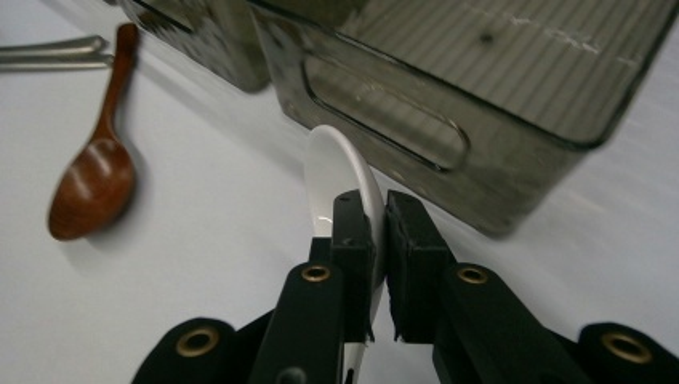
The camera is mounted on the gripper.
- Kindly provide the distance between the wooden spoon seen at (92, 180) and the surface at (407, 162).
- Around 16.7cm
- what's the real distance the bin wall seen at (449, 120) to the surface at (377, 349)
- Around 9.7cm
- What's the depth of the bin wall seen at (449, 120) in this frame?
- Around 12.6cm
